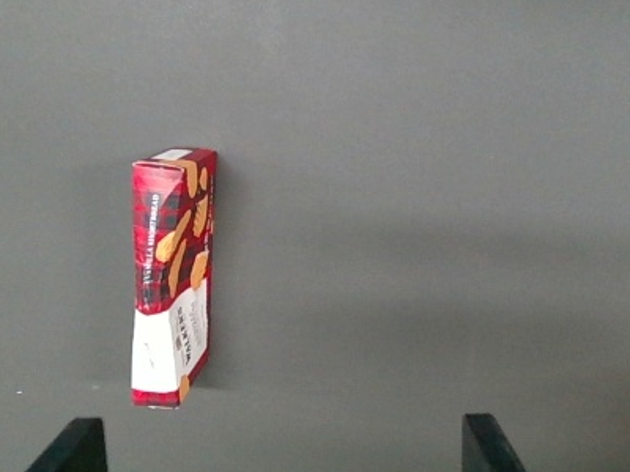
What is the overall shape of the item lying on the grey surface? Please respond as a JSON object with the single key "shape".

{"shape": "rectangular box"}

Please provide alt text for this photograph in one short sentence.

A red and white package with pictures of golden-brown food lies on a plain grey surface.

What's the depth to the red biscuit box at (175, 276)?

47.5 centimetres

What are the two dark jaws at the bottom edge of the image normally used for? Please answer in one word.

Gripping

